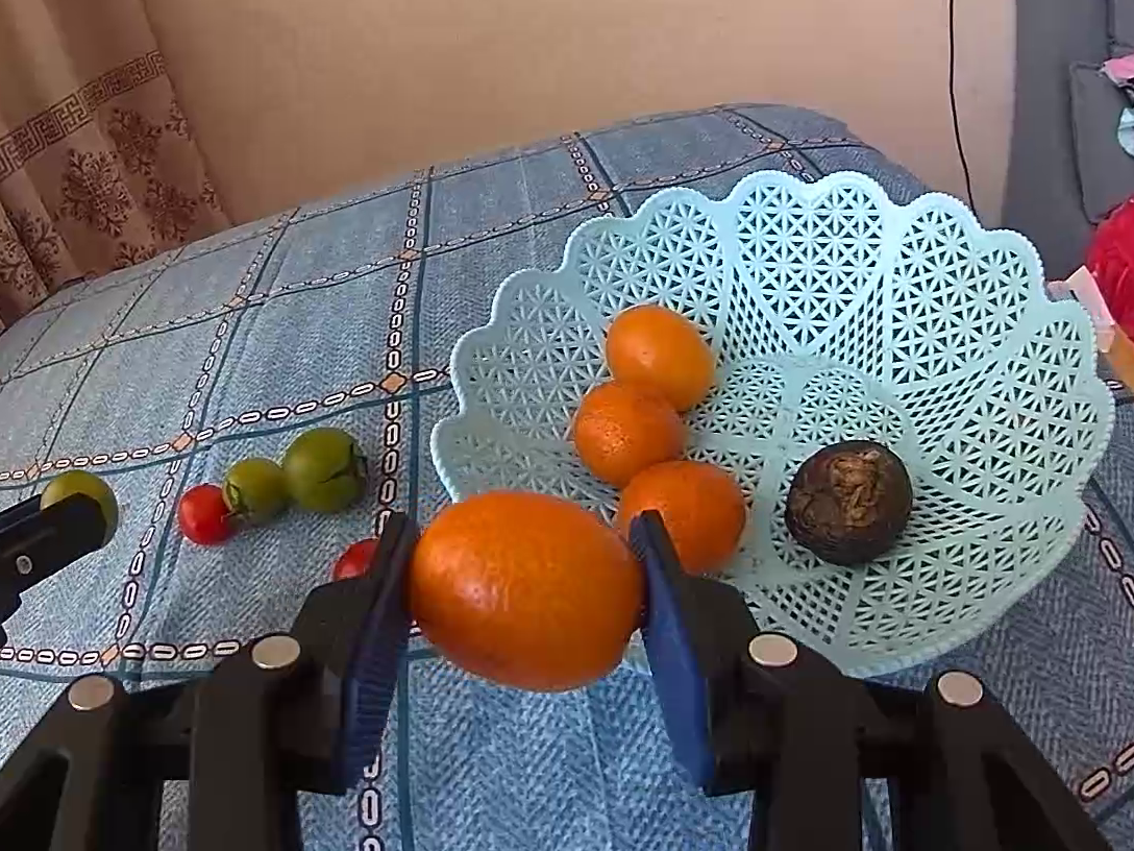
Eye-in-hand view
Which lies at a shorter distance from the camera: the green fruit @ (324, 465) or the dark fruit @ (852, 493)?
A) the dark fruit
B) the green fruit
A
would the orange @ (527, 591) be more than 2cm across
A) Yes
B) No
A
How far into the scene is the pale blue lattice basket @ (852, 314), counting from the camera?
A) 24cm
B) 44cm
A
